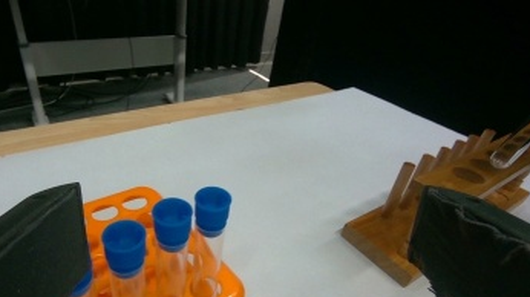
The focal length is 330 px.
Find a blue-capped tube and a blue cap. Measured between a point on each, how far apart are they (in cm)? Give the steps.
Blue-capped tube: pixel (212, 196), depth ≈ 15.0 cm
Blue cap: pixel (172, 210), depth ≈ 13.9 cm
Gap across the image ≈ 1.7 cm
Depth gap = 15.0 - 13.9 = 1.1 cm
Total distance = √(gap across the image² + depth gap²) = √(1.7² + 1.1²) = 2.0 cm
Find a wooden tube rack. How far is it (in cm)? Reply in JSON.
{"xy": [458, 170], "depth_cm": 25.5}
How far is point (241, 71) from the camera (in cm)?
259.7
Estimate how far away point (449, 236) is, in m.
0.07
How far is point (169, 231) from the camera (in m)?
0.13
